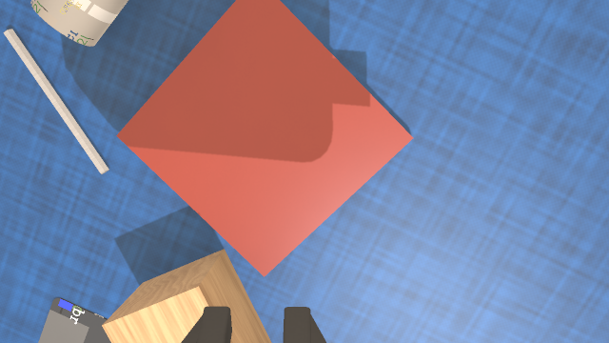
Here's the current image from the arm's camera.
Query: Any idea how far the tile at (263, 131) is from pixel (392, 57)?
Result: 60 mm
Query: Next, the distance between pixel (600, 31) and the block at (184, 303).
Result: 189 mm
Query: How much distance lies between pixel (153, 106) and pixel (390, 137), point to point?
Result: 98 mm
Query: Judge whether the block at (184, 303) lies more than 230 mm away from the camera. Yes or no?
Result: No
